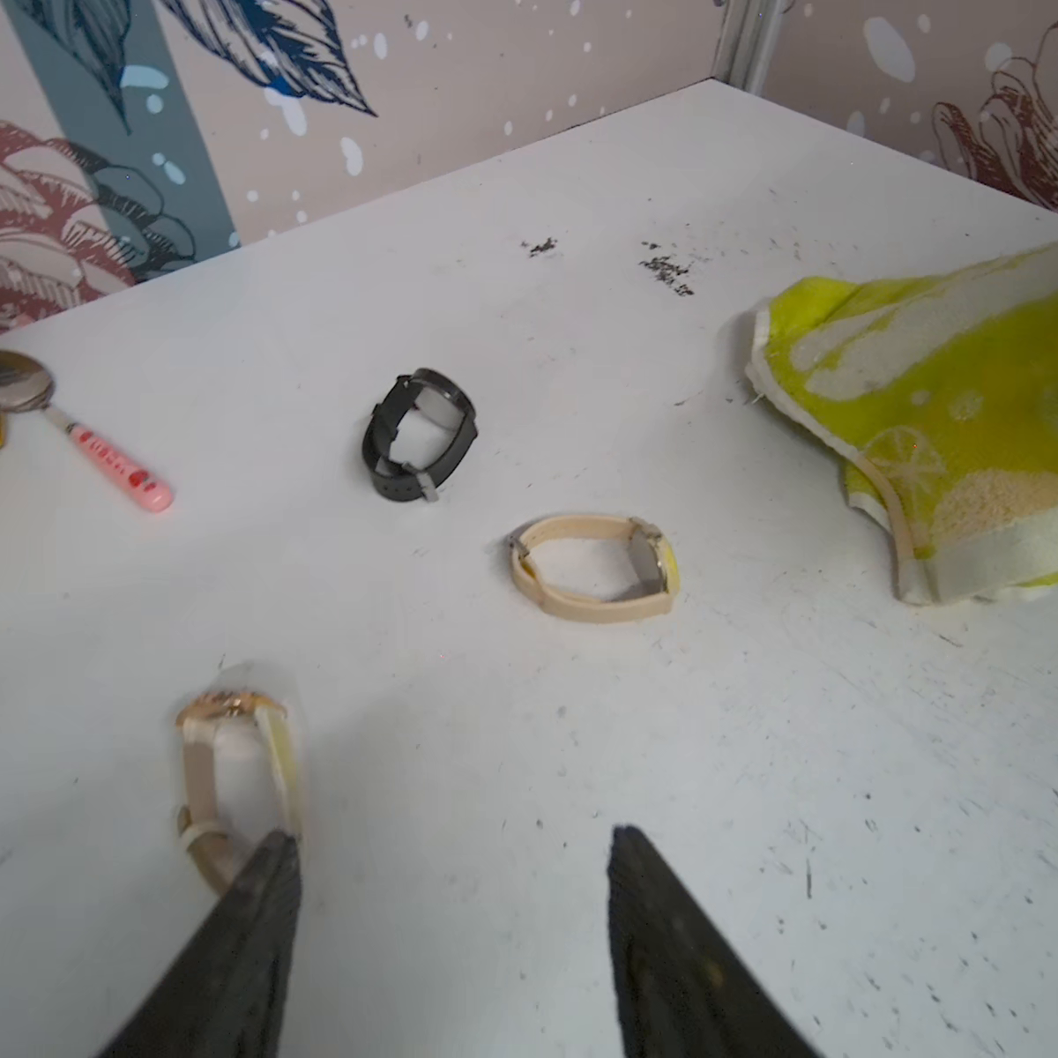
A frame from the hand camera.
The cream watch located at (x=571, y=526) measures 69mm across.
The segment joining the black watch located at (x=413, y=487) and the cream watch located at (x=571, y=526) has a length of 79mm.
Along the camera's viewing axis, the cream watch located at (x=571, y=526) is 281mm out.
